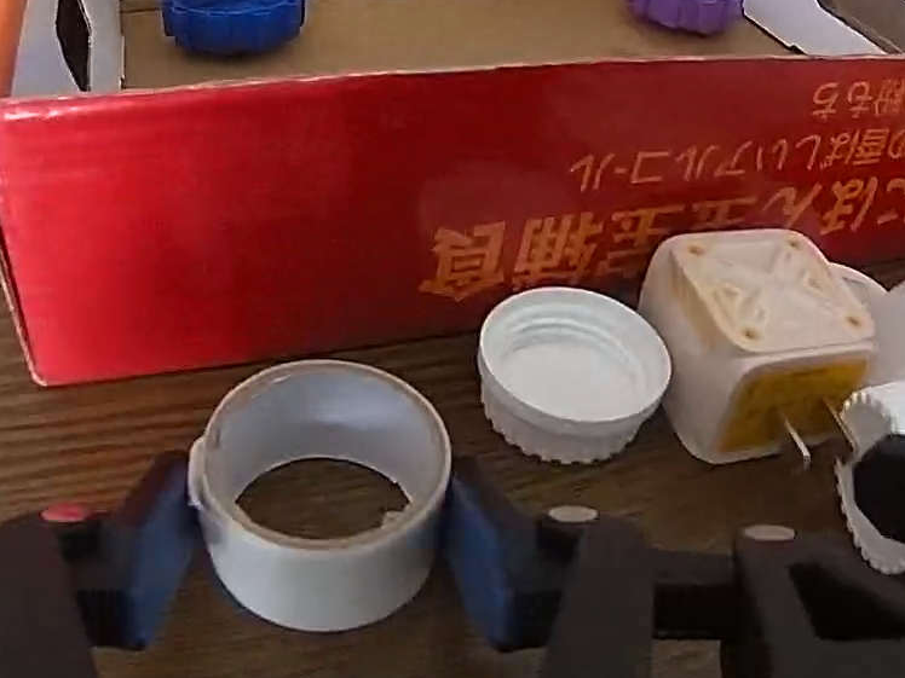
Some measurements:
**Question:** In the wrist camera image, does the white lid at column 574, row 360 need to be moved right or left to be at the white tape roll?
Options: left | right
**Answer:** left

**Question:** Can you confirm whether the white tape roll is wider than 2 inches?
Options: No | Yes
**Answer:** No

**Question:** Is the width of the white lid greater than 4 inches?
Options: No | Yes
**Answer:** No

